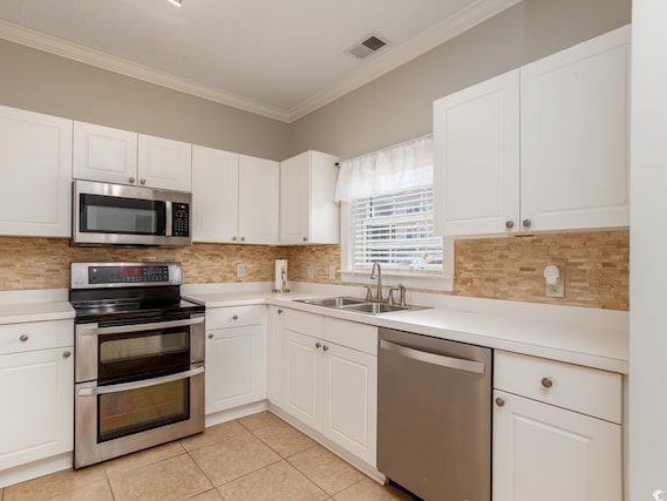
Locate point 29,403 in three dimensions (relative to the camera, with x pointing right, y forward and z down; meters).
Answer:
(-1.63, 1.90, 0.82)

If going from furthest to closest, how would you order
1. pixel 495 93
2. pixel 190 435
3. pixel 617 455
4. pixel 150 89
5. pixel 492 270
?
pixel 150 89 → pixel 190 435 → pixel 492 270 → pixel 495 93 → pixel 617 455

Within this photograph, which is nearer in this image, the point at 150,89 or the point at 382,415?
the point at 382,415

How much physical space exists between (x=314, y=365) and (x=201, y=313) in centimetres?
85

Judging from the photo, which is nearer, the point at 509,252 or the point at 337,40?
the point at 509,252

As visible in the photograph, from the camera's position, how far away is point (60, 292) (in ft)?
7.99

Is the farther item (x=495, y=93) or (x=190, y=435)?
(x=190, y=435)

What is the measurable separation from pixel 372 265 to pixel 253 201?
3.88 feet

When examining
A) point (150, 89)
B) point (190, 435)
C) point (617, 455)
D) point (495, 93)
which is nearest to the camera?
point (617, 455)

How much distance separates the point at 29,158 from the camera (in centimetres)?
212

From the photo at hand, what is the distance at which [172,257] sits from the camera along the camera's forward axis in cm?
294

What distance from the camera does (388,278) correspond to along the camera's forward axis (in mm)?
2640

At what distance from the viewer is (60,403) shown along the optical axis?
1.98m

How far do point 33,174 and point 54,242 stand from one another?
0.52 meters

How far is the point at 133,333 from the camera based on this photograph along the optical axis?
2.16 m

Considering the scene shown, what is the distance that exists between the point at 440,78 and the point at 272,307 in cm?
200

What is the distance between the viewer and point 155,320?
2.23 metres

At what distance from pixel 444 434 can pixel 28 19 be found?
334 centimetres

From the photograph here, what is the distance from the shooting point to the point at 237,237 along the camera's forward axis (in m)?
3.04

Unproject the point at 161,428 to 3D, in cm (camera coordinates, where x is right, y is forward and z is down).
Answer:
(-110, 227, 113)

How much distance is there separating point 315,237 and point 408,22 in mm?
1613

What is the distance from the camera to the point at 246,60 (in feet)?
8.84

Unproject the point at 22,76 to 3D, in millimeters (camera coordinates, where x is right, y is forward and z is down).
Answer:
(-2074, 2356, -1157)
